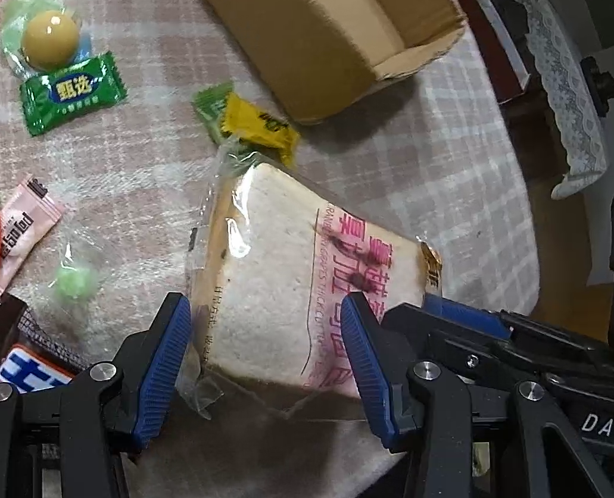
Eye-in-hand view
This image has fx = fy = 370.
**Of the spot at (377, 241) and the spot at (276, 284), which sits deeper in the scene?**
the spot at (377, 241)

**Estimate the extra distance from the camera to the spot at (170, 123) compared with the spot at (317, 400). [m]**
about 0.024m

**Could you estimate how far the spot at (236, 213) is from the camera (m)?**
about 0.117m

